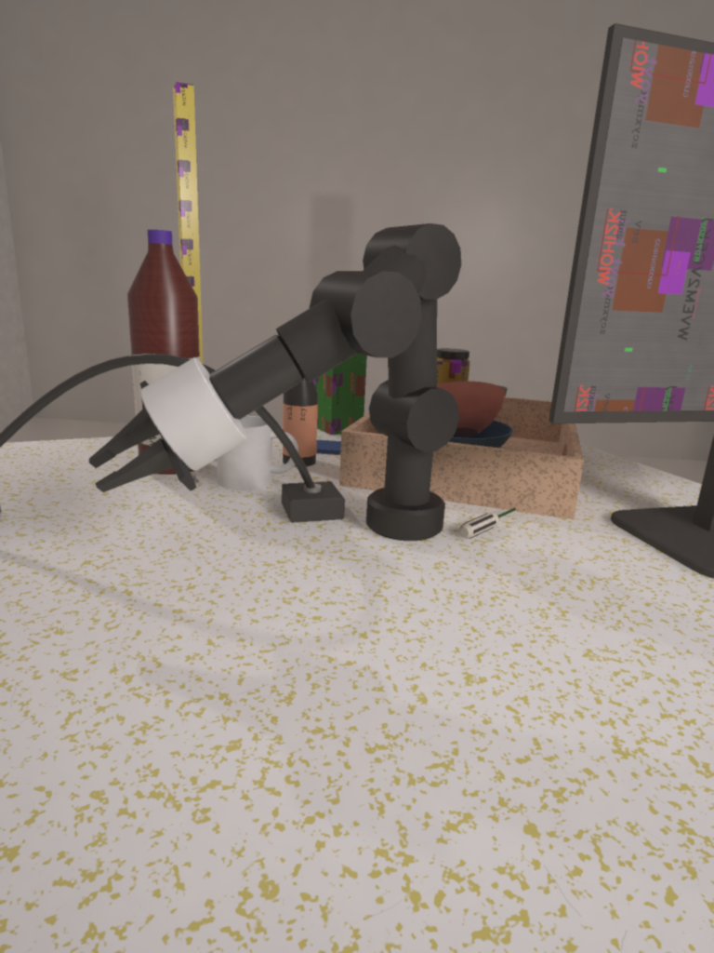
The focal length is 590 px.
<question>Given the mug at 251,458 and the point at 605,161, return the one farther from the camera.</question>
<answer>mug at 251,458</answer>
<question>Please determine how far apart the bottle at 301,420 and the mug at 251,458 are. Measure in centimetres.</question>
<answer>12.4</answer>
<question>how far away is the tile at 328,447 from the screwdriver at 481,524
Measure in centimetres.</question>
<answer>36.5</answer>
<question>If you measured straight from the point at 403,467 to the point at 605,161 with a ruler, what would you get? Measure in centimetres.</question>
<answer>32.6</answer>
<question>Find the distance between the point at 458,427 and the point at 208,386. Measure in centimetres.</question>
<answer>51.8</answer>
<question>From where this photo was taken, how far away is the point at 674,194? Measure in centimetres.</question>
<answer>51.8</answer>
